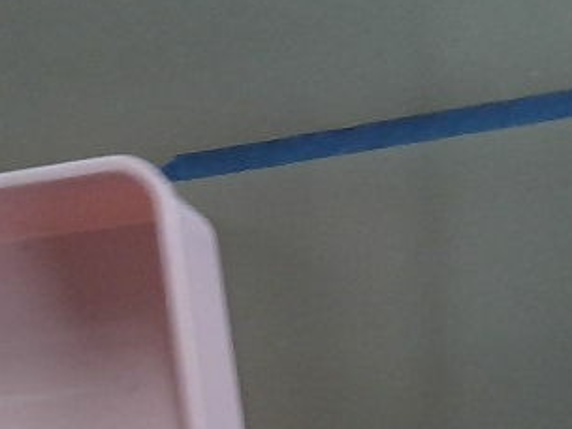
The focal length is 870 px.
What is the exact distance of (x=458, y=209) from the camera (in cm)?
32.1

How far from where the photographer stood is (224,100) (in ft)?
1.093

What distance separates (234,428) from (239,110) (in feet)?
0.390

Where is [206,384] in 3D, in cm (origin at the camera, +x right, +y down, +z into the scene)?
(-2.2, 4.7, 23.7)

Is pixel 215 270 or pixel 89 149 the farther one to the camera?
pixel 89 149

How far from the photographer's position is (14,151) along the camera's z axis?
0.341 metres

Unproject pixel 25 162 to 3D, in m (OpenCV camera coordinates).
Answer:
(-0.102, -0.020, 0.340)

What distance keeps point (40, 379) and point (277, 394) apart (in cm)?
9.3

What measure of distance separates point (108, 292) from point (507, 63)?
17.2cm

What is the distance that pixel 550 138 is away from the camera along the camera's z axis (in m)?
0.319

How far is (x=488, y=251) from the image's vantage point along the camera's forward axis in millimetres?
320

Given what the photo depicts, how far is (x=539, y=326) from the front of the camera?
1.038 ft

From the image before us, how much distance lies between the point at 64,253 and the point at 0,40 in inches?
3.46

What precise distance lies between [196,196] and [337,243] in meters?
0.057

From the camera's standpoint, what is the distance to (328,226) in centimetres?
32.6

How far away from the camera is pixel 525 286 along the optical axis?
0.318m

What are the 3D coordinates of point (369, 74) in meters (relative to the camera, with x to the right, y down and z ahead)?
(0.031, -0.052, 0.328)

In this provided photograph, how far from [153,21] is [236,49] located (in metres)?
0.034

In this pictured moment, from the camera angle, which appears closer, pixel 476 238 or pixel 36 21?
pixel 476 238

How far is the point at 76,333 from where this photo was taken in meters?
0.333
